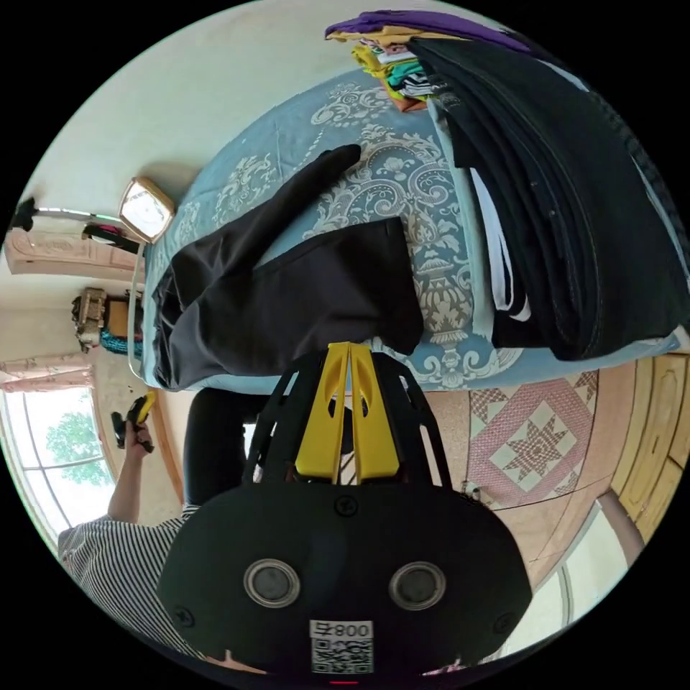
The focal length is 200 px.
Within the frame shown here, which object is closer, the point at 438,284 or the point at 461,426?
the point at 438,284

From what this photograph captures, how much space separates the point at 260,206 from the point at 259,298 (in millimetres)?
232

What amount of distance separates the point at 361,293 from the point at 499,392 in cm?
82.9

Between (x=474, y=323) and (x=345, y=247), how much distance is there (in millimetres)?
215

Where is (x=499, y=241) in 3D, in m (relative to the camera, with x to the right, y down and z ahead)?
(0.149, -0.108, 0.148)

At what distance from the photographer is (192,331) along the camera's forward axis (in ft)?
1.461

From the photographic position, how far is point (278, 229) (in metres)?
0.357

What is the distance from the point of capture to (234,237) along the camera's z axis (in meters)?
0.396

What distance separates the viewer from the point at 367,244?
280mm

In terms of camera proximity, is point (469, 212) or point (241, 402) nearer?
point (469, 212)

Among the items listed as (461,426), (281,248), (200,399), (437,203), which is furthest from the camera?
(461,426)

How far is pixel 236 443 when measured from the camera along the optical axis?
1.700ft

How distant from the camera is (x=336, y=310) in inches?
11.95

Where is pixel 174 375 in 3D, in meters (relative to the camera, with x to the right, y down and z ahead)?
(-0.630, 0.085, 0.570)

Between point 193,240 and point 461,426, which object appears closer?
point 193,240

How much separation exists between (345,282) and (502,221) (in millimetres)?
216

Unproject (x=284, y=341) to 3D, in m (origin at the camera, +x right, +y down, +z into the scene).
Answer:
(-0.114, -0.018, 0.349)

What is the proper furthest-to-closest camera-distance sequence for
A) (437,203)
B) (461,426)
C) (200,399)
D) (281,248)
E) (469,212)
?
(461,426), (200,399), (281,248), (437,203), (469,212)

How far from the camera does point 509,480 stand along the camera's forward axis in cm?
65.5

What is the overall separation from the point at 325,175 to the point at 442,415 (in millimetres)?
951

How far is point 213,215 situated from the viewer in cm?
51.0

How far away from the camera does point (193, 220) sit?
0.585 meters

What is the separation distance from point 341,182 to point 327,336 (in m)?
0.298
